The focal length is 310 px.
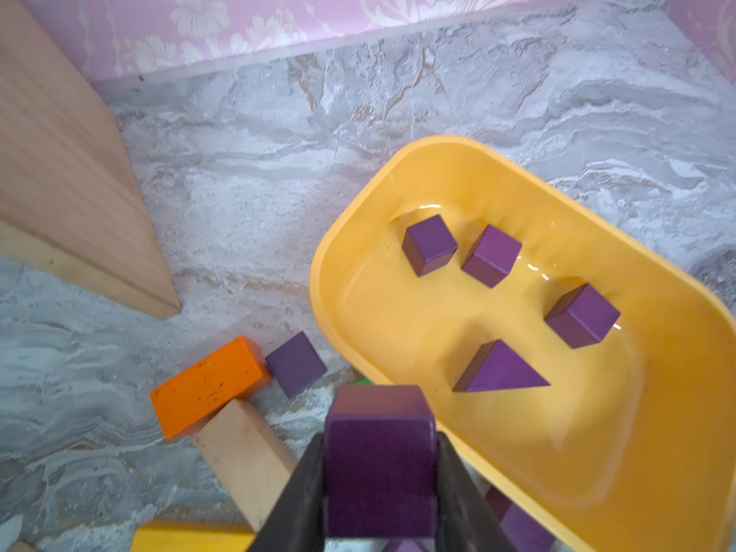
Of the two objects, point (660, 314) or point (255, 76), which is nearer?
point (660, 314)

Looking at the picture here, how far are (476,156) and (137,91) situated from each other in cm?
31.9

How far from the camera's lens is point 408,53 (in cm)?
33.4

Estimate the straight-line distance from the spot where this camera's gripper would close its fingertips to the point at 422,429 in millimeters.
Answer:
16

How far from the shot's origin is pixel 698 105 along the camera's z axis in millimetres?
326

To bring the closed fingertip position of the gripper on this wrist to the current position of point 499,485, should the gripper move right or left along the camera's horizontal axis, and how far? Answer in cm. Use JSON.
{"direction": "right", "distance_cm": 5.8}

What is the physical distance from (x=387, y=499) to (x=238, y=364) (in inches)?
5.37

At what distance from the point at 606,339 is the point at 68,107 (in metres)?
0.403

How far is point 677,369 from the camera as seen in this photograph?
0.201 m

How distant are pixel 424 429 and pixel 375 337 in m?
0.139

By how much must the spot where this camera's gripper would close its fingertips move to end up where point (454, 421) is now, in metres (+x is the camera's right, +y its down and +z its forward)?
(0.055, 0.044, 0.115)

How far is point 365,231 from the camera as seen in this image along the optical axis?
22.1cm

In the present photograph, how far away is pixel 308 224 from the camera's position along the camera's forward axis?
26.0 cm

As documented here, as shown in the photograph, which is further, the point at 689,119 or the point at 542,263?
the point at 689,119

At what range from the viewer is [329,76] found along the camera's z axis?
12.48 inches

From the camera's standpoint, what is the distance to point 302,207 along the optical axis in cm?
26.5

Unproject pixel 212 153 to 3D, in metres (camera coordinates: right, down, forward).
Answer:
(-0.138, -0.102, 0.280)

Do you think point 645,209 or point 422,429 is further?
point 645,209

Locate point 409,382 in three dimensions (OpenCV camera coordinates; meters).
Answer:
(0.030, 0.070, 0.217)

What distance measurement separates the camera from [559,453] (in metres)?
0.206

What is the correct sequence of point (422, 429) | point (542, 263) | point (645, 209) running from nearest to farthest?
point (422, 429) → point (542, 263) → point (645, 209)

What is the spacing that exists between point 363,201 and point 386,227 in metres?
0.059

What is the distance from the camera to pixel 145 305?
0.663ft

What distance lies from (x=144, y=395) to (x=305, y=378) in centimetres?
10.8

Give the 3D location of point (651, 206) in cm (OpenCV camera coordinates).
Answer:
(26.7, -6.1, 27.9)

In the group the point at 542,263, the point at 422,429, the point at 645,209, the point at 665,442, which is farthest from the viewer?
the point at 645,209

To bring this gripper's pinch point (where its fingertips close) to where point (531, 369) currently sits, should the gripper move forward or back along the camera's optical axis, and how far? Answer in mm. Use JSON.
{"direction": "forward", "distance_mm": 99}
